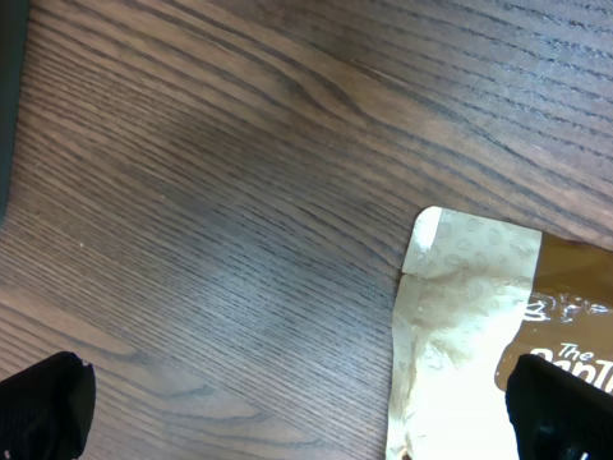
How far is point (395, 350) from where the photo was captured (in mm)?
168

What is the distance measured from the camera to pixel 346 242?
16.8 cm

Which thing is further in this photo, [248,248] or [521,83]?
[248,248]

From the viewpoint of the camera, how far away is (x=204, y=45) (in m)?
0.150

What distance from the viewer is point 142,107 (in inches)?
6.37

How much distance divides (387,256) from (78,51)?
0.146m

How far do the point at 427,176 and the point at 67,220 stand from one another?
158 mm

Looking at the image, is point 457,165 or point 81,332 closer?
point 457,165

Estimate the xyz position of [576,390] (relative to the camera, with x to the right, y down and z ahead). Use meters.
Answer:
(0.048, 0.029, 0.076)

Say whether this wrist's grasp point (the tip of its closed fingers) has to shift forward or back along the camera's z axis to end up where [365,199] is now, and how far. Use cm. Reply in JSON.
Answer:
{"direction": "forward", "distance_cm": 6.6}

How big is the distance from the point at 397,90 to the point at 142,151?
103mm

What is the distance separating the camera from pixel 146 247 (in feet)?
0.602

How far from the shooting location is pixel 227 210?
0.171 m

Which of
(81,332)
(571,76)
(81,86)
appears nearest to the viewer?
(571,76)

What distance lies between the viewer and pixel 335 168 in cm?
15.9

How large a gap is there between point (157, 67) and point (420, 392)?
16.1 cm

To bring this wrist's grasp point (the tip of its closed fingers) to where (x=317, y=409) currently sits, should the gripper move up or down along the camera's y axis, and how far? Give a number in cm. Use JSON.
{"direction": "down", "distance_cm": 5.2}

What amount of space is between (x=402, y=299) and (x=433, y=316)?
1.3cm

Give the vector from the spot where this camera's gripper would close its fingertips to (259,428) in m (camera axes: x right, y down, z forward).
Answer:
(-0.018, 0.067, 0.114)

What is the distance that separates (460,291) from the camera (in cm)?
15.4

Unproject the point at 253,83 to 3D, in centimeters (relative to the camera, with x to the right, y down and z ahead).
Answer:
(-2.0, -5.4, 15.2)

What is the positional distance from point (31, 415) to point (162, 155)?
11.5cm

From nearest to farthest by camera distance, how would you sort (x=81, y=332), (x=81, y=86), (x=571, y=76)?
1. (x=571, y=76)
2. (x=81, y=86)
3. (x=81, y=332)

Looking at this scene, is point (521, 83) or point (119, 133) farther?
point (119, 133)

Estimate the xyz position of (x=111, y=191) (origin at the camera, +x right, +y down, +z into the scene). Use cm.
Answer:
(-8.5, -1.7, 17.6)

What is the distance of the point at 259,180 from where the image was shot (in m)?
0.165

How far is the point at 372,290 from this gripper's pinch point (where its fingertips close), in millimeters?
85
